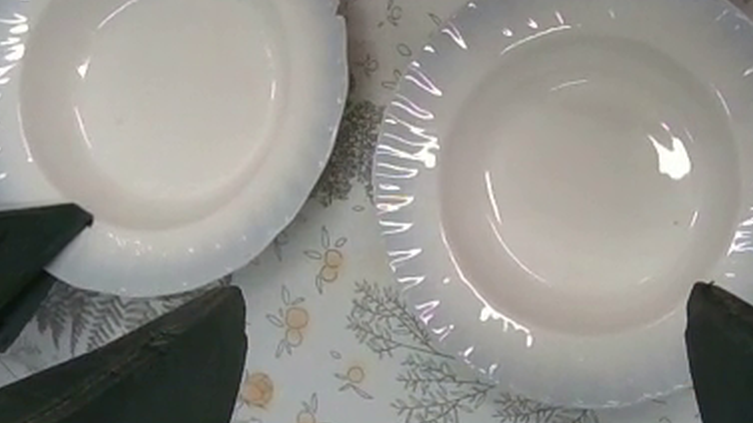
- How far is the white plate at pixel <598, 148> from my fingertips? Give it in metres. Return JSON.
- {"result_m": 0.207}
